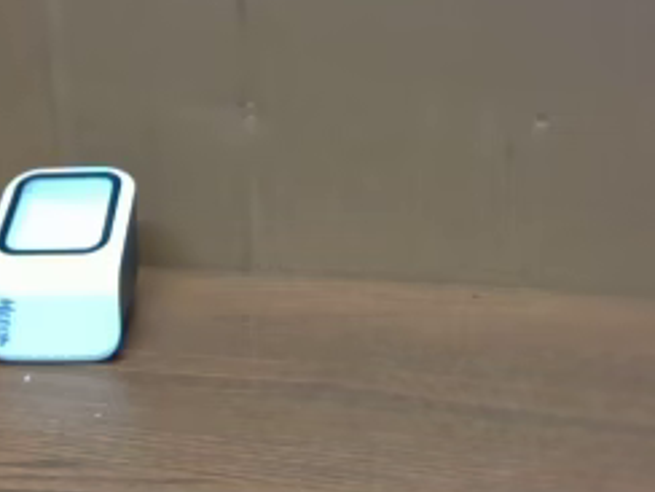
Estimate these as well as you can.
In this image, is the spot at <398, 337> over 0.3m away from the camera?
Yes
In this image, is the spot at <57, 189> over 0.22m away from the camera?
Yes
In this image, is the spot at <275, 232> over 1.1m away from the camera?
No
In this image, is the spot at <41, 205> over 0.23m away from the camera?
Yes
In this image, is the spot at <267, 1> over 1m away from the camera?
No
In this image, is the spot at <183, 30> over 0.3m away from the camera?
Yes
So how far away from us is the spot at <49, 49> in this picture? Use meters. Number only.
0.618
how far is the spot at <57, 189> from the spot at <398, 337> in real life
Use meters. Number only.
0.239
